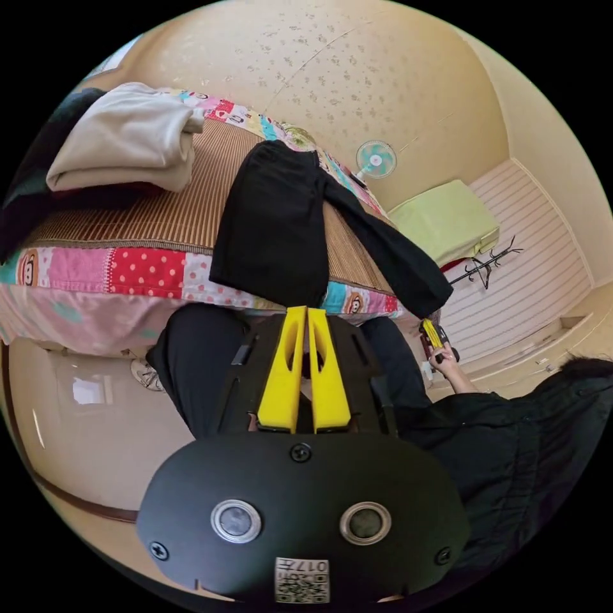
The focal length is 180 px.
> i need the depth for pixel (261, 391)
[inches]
2.7 in
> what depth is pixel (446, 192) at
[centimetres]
167.1 cm
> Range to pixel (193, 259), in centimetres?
23.1 cm
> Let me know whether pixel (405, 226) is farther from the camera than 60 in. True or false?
True
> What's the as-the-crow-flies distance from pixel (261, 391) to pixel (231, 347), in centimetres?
19.8 cm
